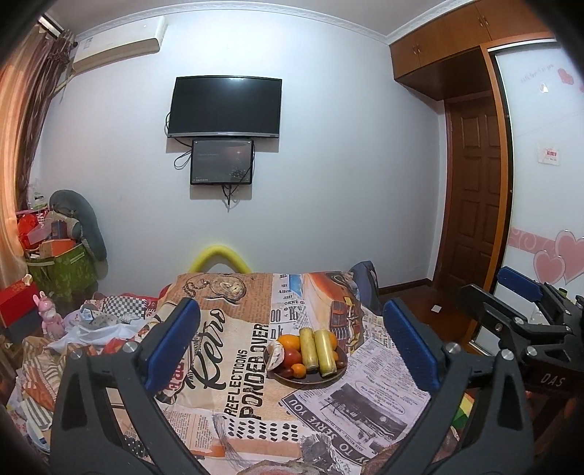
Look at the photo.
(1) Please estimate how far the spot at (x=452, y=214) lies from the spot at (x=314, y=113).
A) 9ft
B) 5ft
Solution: B
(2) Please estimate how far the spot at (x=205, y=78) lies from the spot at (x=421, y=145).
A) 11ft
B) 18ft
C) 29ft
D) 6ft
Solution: D
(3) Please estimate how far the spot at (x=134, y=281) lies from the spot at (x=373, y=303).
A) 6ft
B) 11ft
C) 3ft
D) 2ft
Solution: A
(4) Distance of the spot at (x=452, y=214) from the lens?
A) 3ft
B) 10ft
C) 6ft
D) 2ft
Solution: C
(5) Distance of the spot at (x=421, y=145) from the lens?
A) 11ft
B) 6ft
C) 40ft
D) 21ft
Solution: B
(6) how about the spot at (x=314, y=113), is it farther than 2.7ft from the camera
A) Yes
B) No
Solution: A
